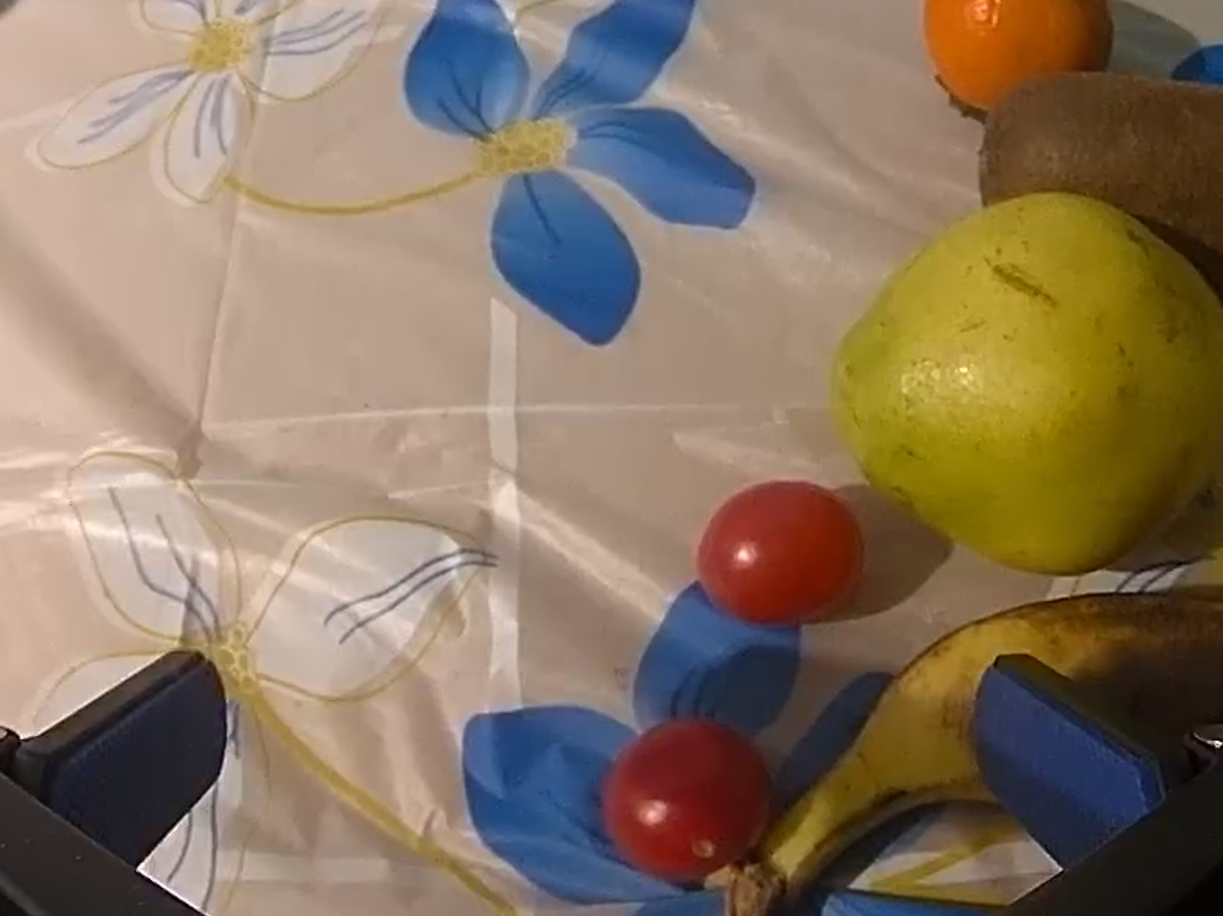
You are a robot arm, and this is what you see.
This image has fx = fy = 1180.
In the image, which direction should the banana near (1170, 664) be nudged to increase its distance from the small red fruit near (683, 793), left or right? Right
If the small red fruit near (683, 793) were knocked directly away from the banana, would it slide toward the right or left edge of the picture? Left
